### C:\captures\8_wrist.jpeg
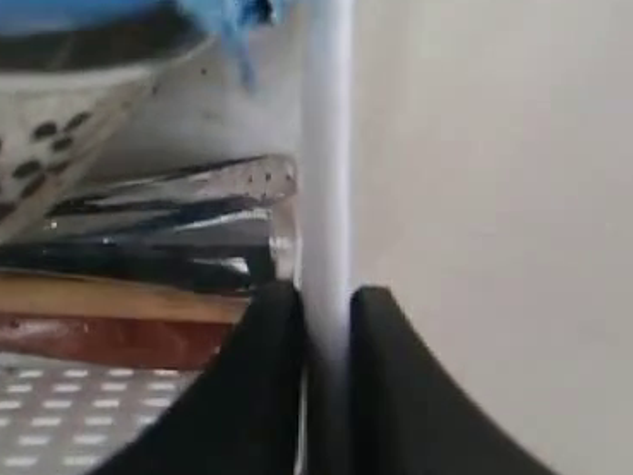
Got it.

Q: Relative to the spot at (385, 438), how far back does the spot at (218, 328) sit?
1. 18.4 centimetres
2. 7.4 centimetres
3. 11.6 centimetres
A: 3. 11.6 centimetres
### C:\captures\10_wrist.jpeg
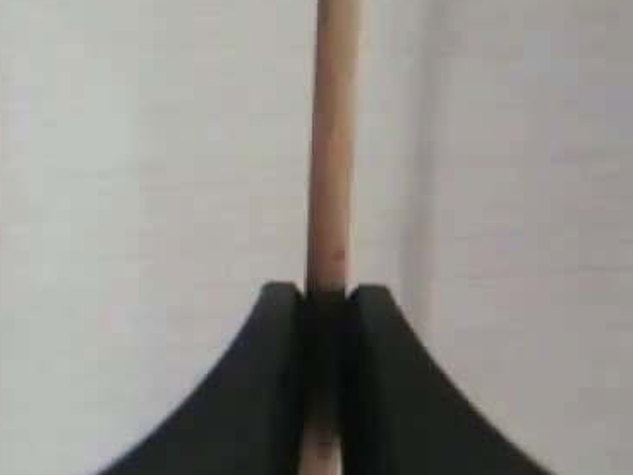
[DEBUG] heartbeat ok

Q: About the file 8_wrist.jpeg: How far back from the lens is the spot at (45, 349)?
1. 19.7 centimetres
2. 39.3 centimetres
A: 1. 19.7 centimetres
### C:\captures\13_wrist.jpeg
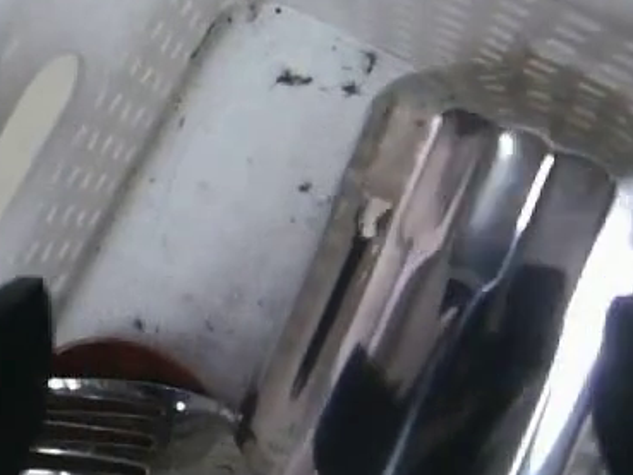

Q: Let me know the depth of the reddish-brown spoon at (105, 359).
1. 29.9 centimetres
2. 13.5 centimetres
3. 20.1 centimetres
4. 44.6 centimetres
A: 3. 20.1 centimetres
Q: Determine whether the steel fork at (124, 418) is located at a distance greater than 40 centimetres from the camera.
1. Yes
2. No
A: 2. No
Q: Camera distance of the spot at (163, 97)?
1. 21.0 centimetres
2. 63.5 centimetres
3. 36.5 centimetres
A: 1. 21.0 centimetres
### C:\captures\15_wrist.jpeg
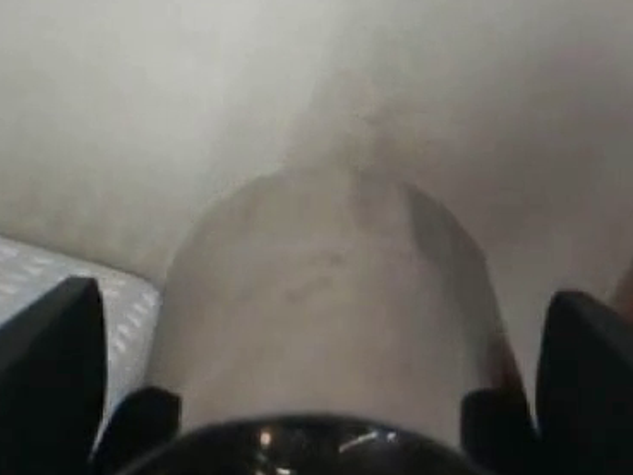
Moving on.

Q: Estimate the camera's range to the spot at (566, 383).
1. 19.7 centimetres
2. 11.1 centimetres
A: 2. 11.1 centimetres
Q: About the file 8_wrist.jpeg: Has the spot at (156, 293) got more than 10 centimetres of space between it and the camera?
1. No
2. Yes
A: 2. Yes
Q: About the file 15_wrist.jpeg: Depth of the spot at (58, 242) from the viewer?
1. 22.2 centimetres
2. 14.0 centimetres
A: 1. 22.2 centimetres
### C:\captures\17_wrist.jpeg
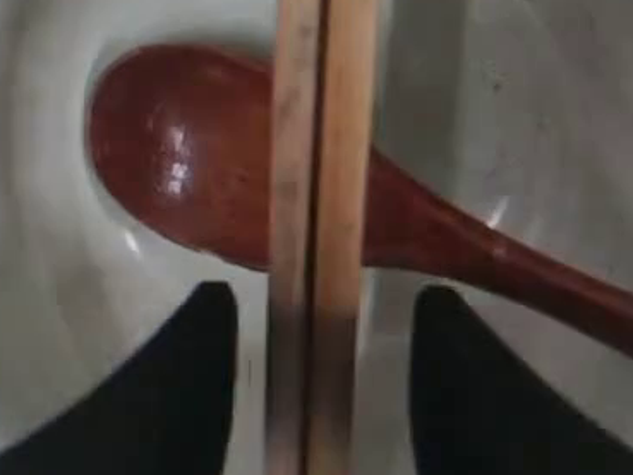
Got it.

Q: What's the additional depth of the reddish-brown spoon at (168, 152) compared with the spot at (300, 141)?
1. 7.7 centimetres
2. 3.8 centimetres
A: 2. 3.8 centimetres
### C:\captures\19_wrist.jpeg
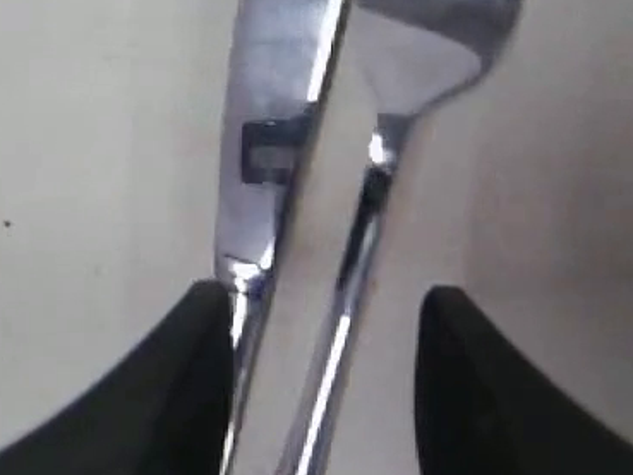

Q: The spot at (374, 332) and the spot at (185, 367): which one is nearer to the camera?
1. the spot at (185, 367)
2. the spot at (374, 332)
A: 1. the spot at (185, 367)
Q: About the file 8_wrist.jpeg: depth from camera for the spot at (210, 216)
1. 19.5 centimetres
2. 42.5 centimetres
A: 1. 19.5 centimetres
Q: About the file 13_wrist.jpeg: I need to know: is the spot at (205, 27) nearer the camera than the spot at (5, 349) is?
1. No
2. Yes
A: 1. No
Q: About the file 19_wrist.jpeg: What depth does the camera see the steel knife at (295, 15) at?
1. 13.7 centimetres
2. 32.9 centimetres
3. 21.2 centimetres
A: 1. 13.7 centimetres
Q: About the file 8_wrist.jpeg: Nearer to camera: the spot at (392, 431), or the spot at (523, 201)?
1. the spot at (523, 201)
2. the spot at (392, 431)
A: 2. the spot at (392, 431)
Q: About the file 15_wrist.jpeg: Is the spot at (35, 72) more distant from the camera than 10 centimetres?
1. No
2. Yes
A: 2. Yes
